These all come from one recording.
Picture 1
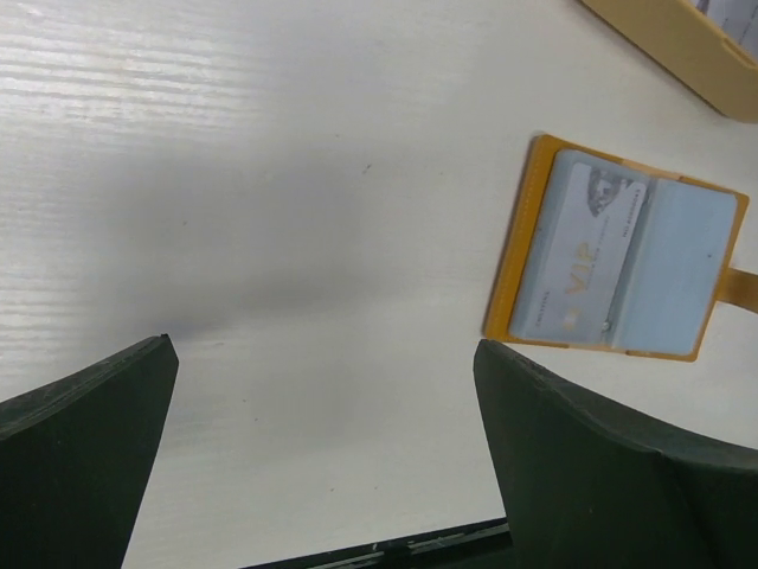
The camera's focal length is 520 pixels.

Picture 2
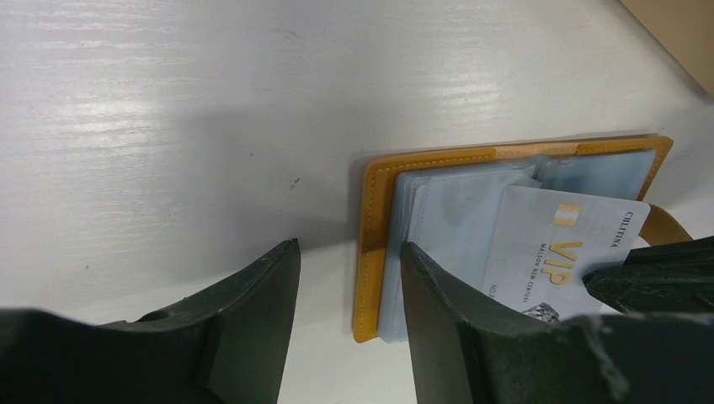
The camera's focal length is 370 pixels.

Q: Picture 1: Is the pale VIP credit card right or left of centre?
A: right
